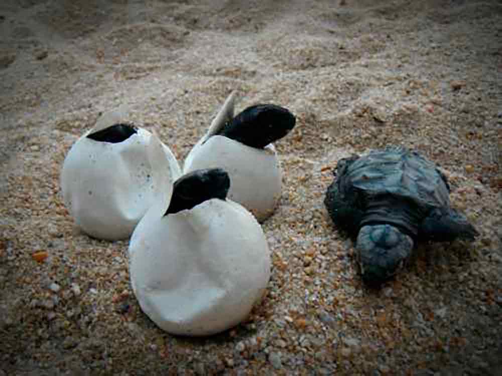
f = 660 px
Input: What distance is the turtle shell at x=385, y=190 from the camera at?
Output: 20.1 cm
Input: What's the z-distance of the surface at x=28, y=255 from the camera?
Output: 20.6 cm
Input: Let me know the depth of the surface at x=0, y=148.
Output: 27.4 cm
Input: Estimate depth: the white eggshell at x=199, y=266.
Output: 17.5 cm
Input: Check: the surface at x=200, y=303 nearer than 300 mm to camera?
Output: yep
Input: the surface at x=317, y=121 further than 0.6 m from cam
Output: nope
